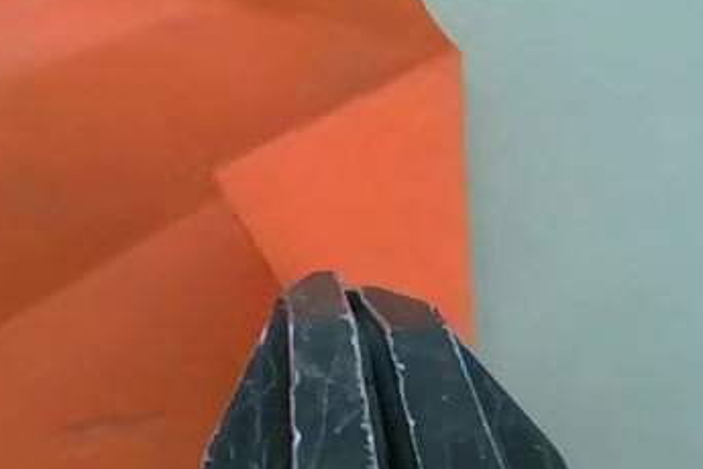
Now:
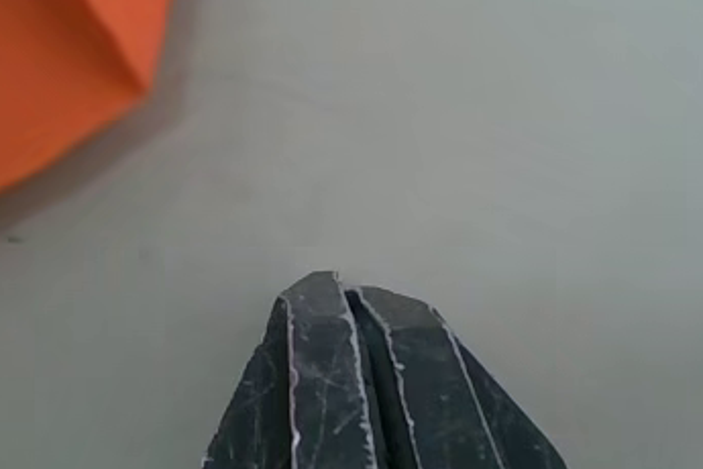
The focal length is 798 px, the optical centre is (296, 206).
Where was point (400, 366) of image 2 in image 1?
on the gripper
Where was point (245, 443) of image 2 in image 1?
on the gripper
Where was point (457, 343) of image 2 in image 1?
on the gripper
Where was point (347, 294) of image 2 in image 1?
on the gripper
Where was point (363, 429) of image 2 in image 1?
on the gripper
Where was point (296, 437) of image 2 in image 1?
on the gripper
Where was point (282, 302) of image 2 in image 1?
on the gripper
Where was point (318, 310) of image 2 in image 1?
on the gripper
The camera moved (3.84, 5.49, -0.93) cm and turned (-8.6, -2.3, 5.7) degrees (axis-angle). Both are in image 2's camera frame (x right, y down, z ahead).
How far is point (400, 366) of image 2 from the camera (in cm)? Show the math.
Same point in image 1: it moves with the camera, so can't triangulate
Estimated depth ~ 7.3 cm
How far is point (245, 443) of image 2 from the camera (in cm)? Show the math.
Same point in image 1: it moves with the camera, so can't triangulate
Estimated depth ~ 6.7 cm
